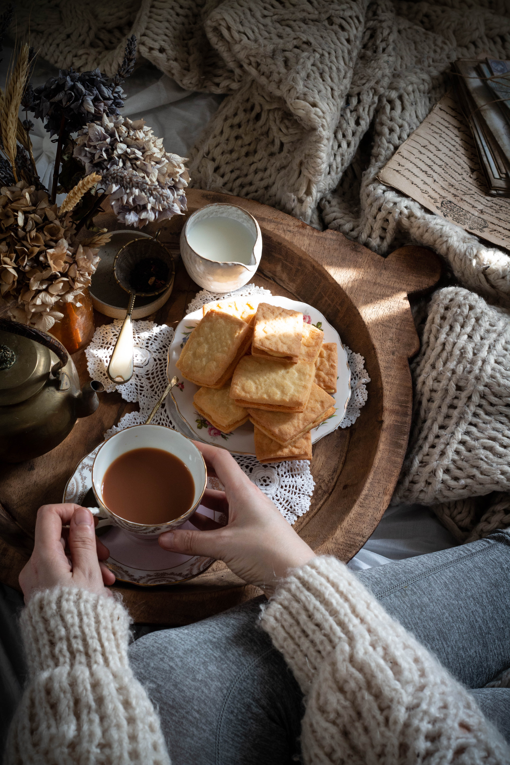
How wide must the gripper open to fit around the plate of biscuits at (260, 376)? Approximately 0.168 meters.
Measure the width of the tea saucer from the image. Approximately 0.121 meters.
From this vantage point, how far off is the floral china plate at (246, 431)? Approximately 0.543 meters.
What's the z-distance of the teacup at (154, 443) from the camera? Approximately 0.481 meters.
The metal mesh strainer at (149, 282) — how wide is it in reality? Approximately 0.044 meters.
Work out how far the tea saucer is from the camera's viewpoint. Approximately 0.478 meters.
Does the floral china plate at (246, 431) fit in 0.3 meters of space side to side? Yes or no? Yes.
